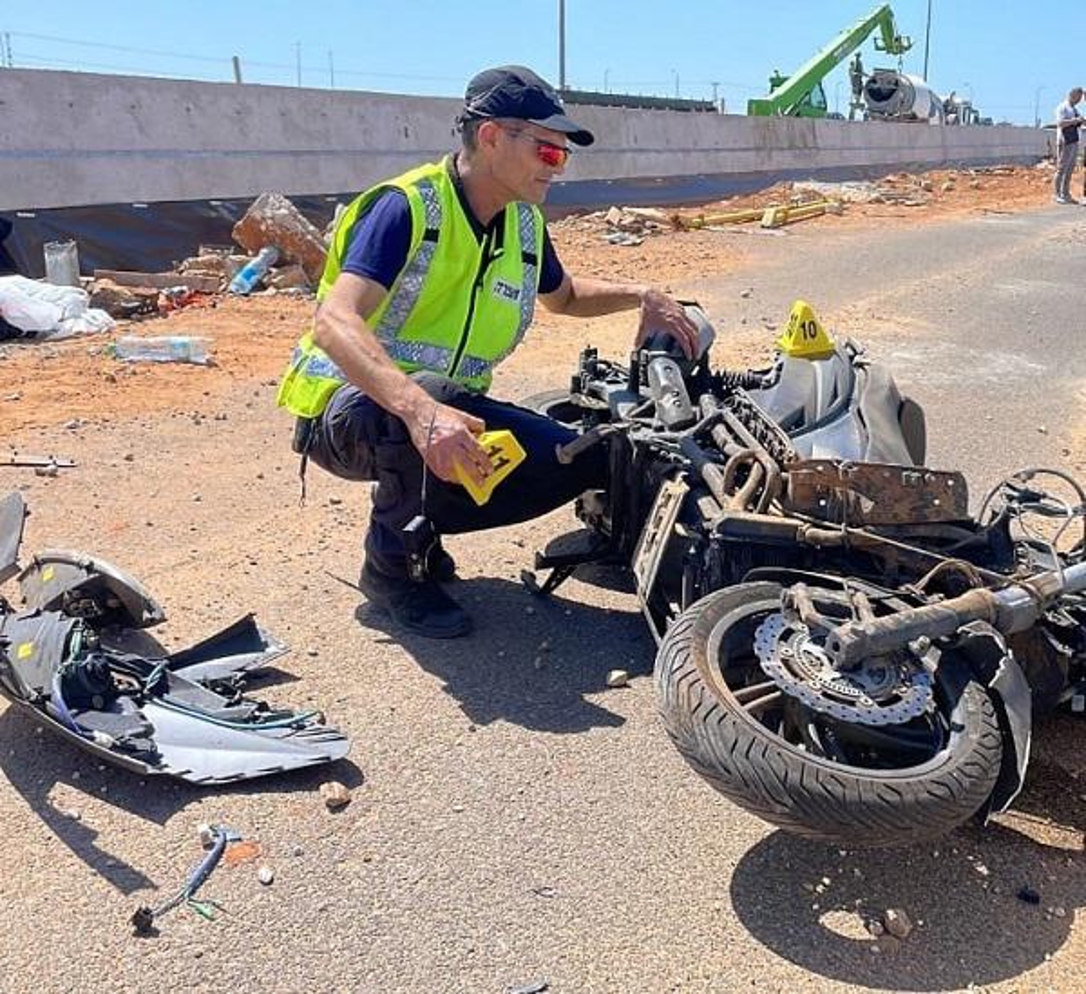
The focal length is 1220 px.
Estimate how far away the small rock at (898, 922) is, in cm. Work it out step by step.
Opposite edges: (897, 908), (897, 939)
True size across the line of sight ≈ 6.4 cm
Size in the image = 939 - 908 = 31 px
Distance = focal length × true size / size in the image = 1220 × 6.4 / 31 = 251.9 cm
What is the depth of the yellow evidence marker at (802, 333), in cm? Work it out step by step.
Opposite edges: (804, 301), (804, 359)
True size across the line of sight ≈ 19.5 cm
Size in the image = 359 - 301 = 58 px
Distance = focal length × true size / size in the image = 1220 × 19.5 / 58 = 410.2 cm
